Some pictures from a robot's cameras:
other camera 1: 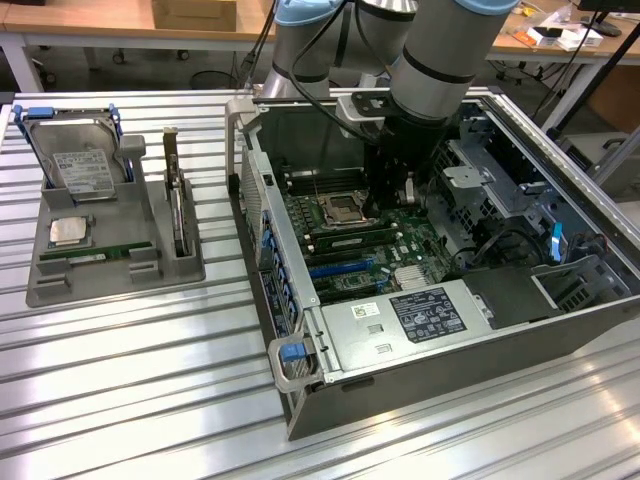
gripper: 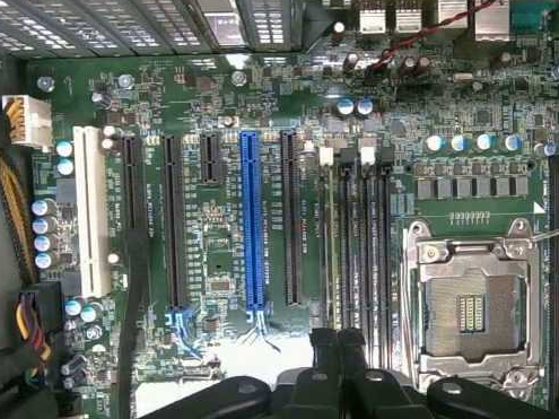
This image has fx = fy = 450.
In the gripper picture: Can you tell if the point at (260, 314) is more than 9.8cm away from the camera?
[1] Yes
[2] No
1
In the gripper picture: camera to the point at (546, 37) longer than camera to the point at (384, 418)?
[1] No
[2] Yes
2
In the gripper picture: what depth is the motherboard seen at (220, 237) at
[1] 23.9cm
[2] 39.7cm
1
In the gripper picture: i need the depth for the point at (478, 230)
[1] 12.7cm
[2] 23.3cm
2
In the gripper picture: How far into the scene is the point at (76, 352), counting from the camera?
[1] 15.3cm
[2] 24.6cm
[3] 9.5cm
2
